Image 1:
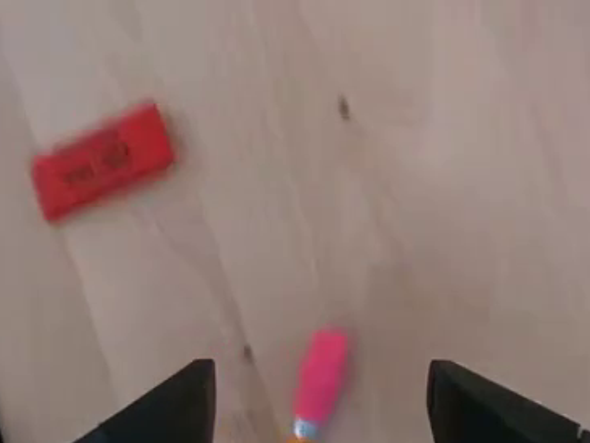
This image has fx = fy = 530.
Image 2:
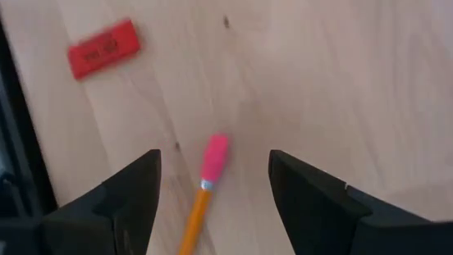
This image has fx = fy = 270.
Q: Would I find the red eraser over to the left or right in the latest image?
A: left
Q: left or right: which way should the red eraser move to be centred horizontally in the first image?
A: right
